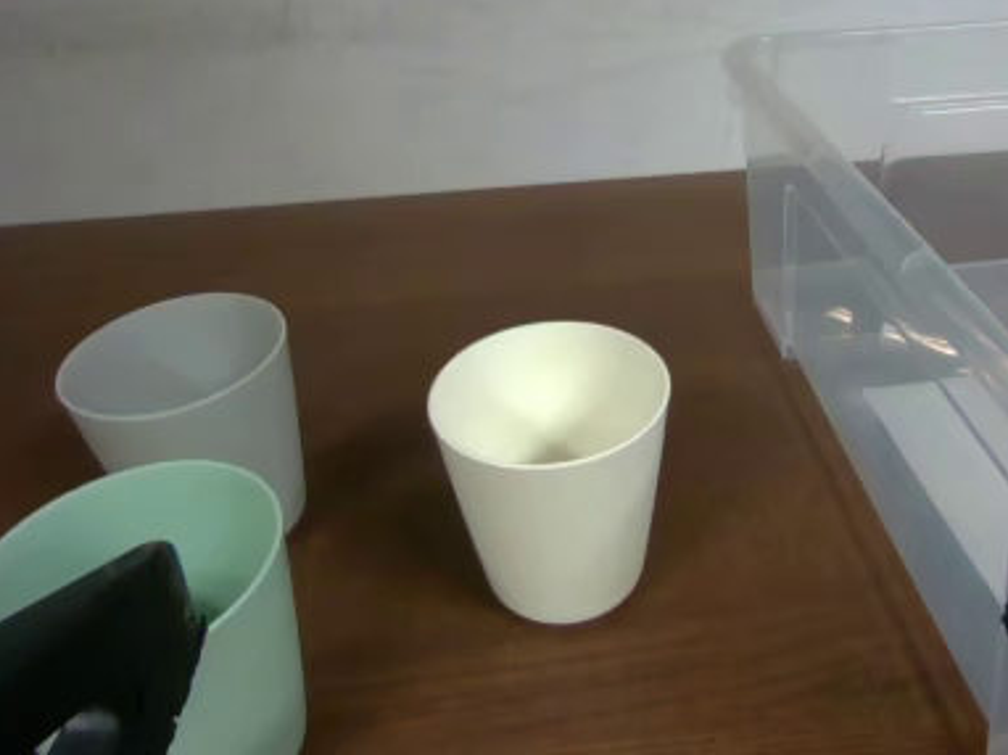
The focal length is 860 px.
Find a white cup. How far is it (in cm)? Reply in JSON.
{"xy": [547, 397], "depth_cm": 31.5}
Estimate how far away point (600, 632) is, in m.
0.294
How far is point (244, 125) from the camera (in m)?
0.589
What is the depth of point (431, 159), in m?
0.614
